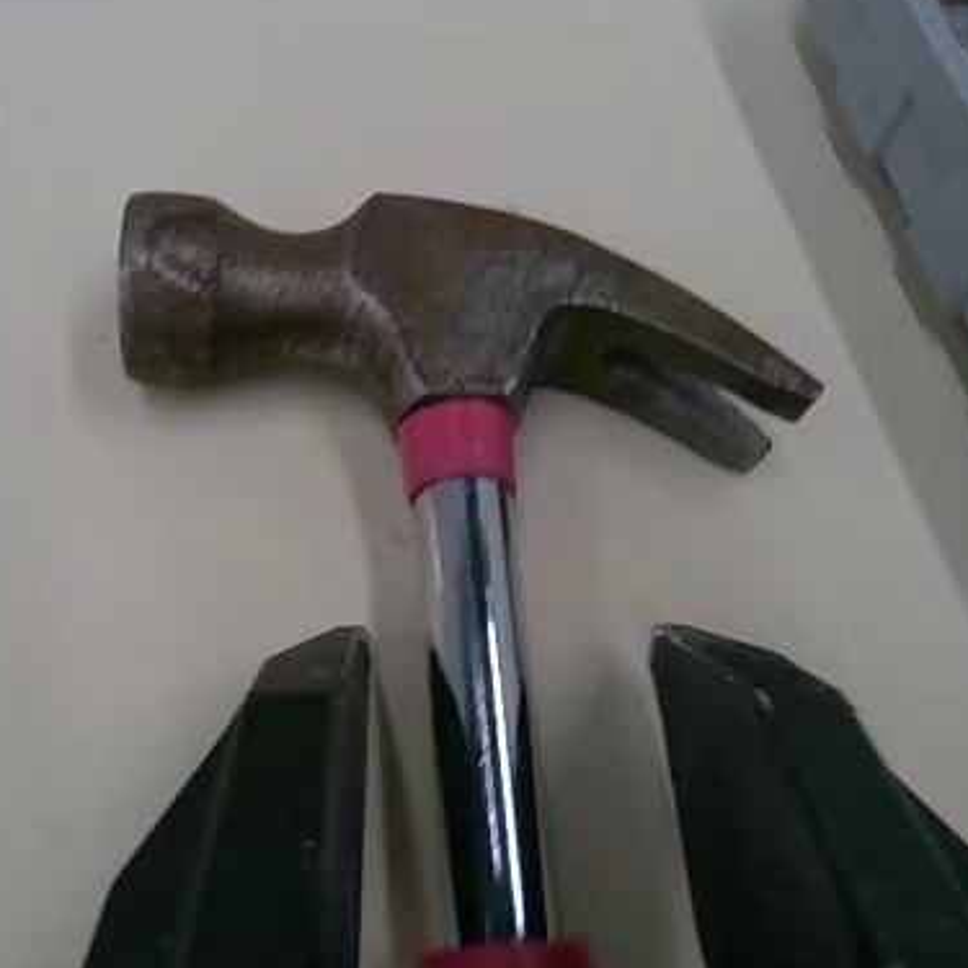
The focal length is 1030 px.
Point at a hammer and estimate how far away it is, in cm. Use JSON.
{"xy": [455, 308], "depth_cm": 10.7}
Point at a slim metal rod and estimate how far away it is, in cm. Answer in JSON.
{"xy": [478, 682], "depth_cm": 9.5}
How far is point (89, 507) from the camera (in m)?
0.111
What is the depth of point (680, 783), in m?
0.093
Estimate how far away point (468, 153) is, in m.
0.136
